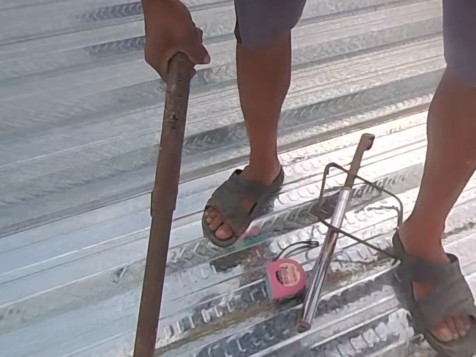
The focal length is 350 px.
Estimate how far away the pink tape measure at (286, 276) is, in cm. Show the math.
Opposite edges: (284, 258), (284, 299)
Real size ≈ 8.6 cm
Apparent size = 299 - 258 = 41 px
Depth = focal length · real size / apparent size = 350 · 8.6 / 41 = 73.4 cm
